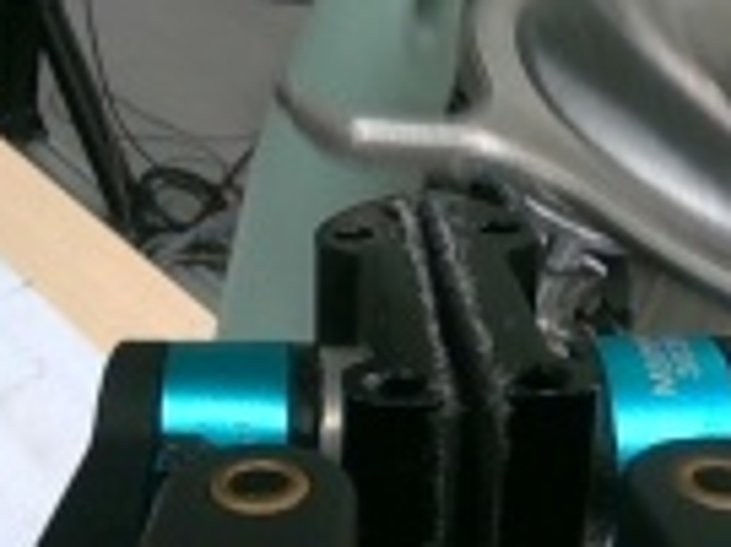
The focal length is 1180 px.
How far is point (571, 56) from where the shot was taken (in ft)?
0.40

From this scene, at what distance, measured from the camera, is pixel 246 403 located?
8.6 cm

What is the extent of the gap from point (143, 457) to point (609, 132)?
50 mm

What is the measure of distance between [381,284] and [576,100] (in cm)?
2.7

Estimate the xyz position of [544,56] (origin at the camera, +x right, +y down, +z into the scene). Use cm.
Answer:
(1.8, -2.2, 12.1)

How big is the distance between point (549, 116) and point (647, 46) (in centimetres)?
3.2

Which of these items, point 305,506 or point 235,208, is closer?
point 305,506

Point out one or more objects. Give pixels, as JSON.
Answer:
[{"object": "mint handle", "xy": [365, 67]}]

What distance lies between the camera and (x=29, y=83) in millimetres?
1702

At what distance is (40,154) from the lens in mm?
1783

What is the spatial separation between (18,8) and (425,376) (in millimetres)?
1640

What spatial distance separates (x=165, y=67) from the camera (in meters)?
2.06

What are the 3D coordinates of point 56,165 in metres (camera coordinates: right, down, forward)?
(-0.474, -0.166, 1.777)

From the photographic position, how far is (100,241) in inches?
27.89

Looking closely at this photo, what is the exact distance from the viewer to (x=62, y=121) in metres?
1.83

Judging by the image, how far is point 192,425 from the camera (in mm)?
85
